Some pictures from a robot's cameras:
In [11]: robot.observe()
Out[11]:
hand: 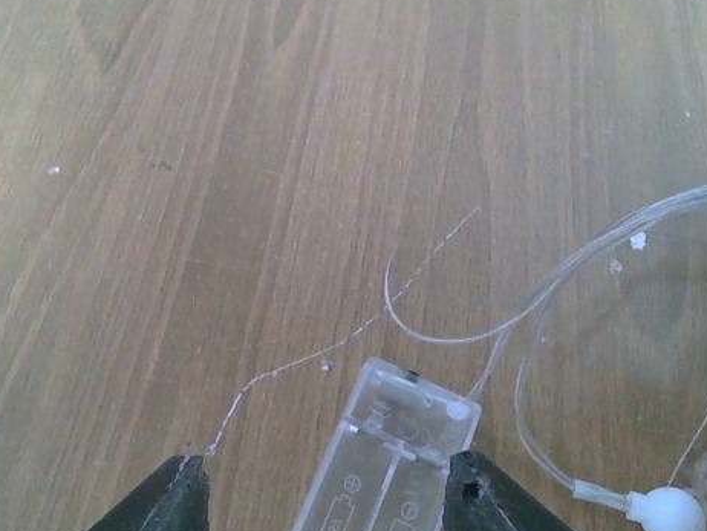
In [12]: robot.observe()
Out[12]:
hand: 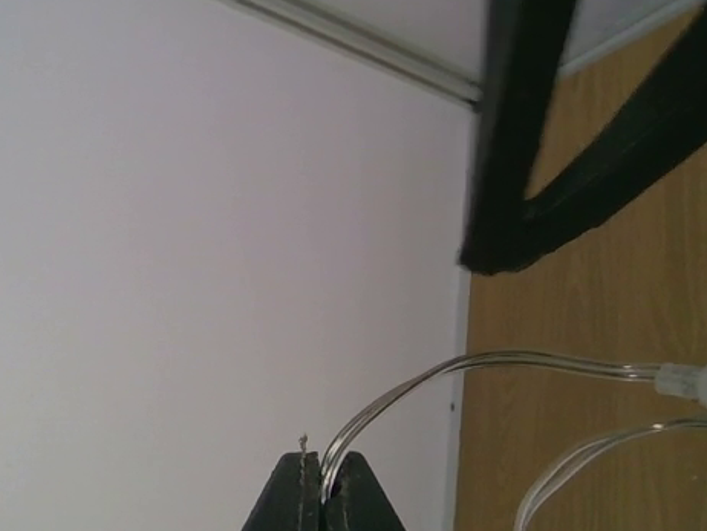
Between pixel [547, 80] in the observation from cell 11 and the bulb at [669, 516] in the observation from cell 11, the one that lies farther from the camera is pixel [547, 80] in the observation from cell 11.
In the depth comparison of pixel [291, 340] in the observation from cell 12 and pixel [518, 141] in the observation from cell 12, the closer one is pixel [518, 141] in the observation from cell 12.
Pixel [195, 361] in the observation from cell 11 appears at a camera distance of 16.9 centimeters.
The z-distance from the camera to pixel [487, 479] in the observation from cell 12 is 56.3 centimeters.
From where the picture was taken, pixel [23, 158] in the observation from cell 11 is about 18.8 centimeters away.
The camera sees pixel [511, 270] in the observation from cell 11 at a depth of 19.5 centimeters.
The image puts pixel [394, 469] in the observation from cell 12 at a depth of 60.1 centimeters.
